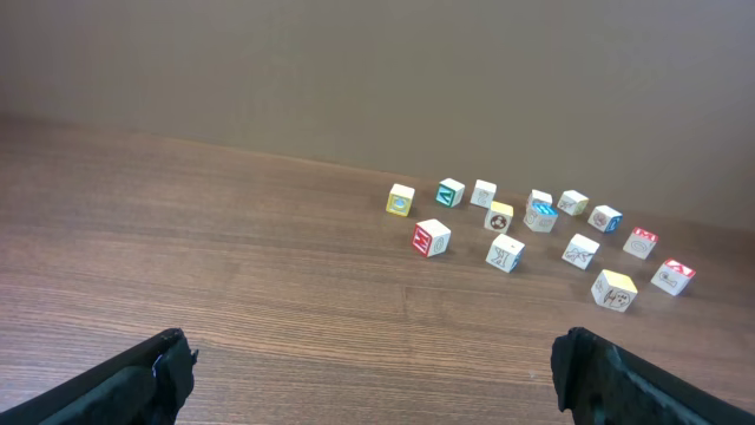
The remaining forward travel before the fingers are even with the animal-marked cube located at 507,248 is 30.5 centimetres.
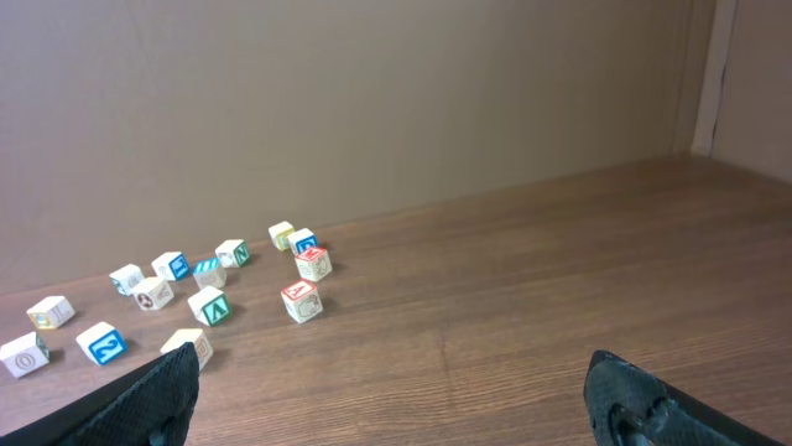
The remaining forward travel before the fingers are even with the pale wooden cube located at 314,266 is 35.4 centimetres.
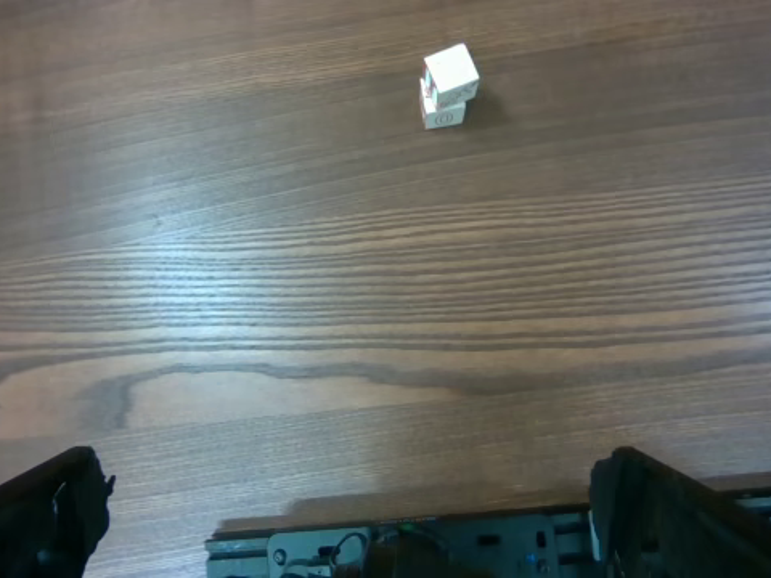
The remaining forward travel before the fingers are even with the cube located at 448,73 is 32.0 centimetres.
